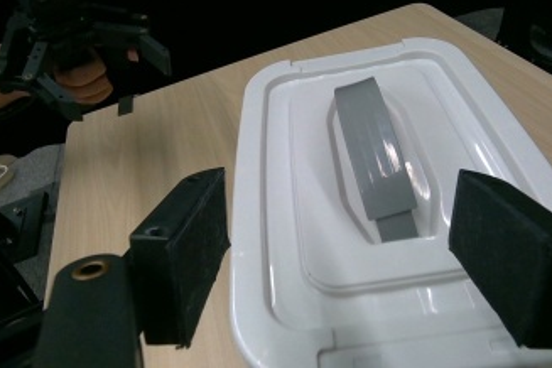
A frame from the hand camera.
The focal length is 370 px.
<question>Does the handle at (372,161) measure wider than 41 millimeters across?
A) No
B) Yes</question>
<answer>A)</answer>
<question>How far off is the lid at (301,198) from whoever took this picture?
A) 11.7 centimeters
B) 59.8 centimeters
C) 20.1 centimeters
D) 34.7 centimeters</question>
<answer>C)</answer>
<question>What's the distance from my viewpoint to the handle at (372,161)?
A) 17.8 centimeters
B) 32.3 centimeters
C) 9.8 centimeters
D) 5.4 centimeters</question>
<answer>A)</answer>
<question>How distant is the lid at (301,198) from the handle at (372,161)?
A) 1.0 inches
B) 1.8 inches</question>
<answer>B)</answer>
